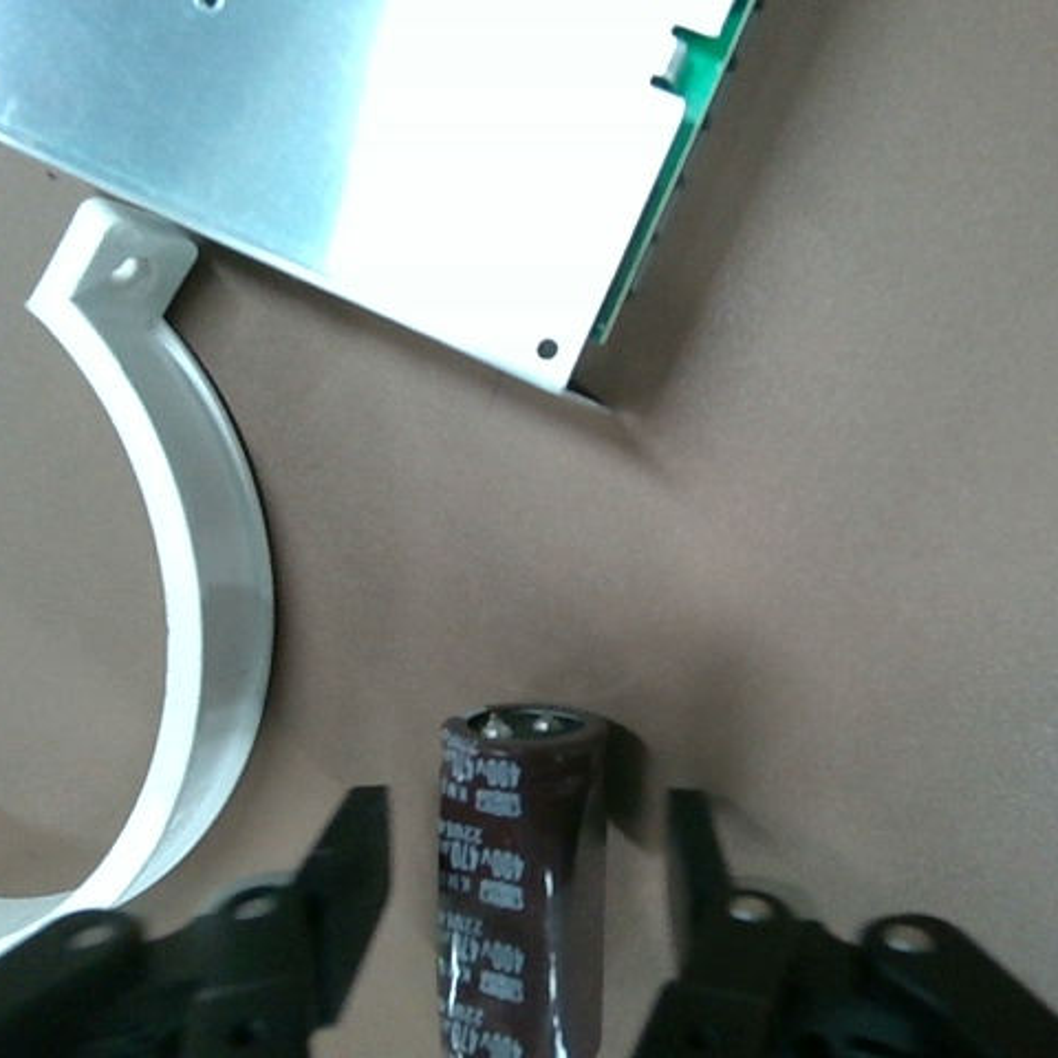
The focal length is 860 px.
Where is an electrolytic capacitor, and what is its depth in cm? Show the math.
Position in the image: (519, 871)
Opposite edges: (438, 877), (605, 886)
Apparent span = √((605 - 438)² + (886 - 877)²) = 167 px
True span ≈ 3.0 cm
Distance from the camera = focal length · true span / apparent span = 860 · 3.0 / 167 = 15.4 cm
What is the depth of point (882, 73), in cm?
14.5
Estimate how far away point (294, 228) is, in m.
0.132
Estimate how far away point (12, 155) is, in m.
0.187
